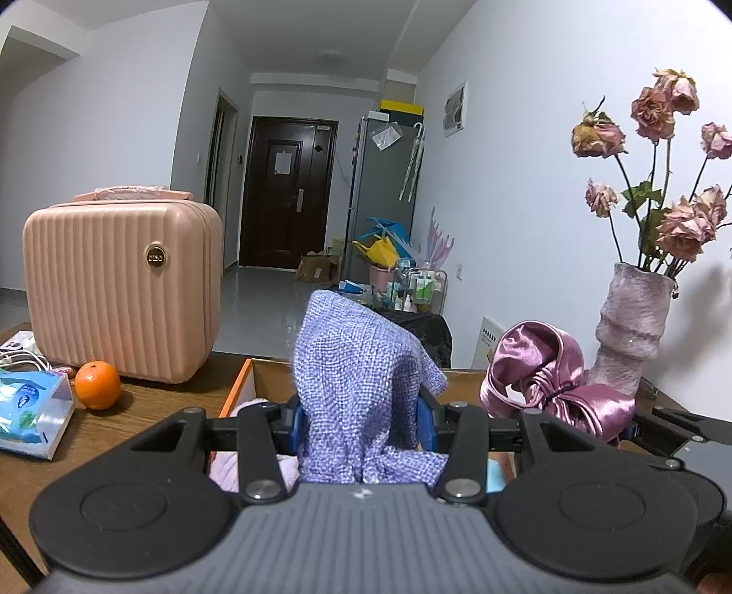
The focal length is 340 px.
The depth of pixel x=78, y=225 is 303mm.
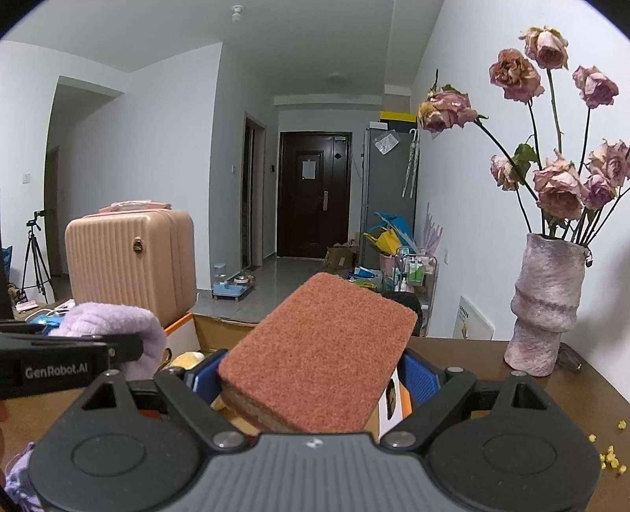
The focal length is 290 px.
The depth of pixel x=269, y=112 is 3899mm.
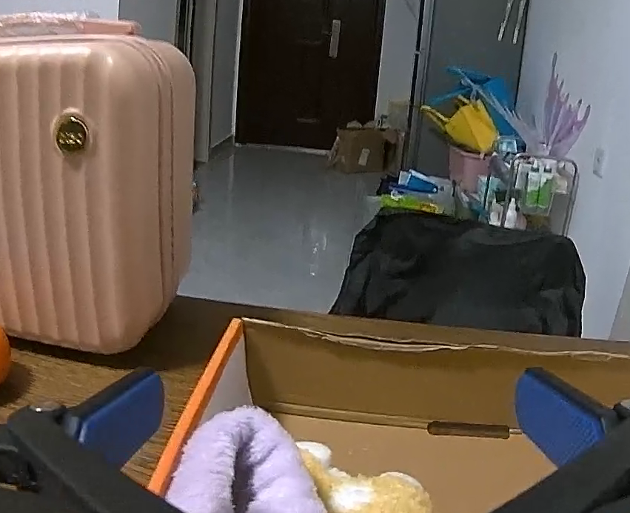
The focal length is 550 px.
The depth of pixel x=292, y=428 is 357mm.
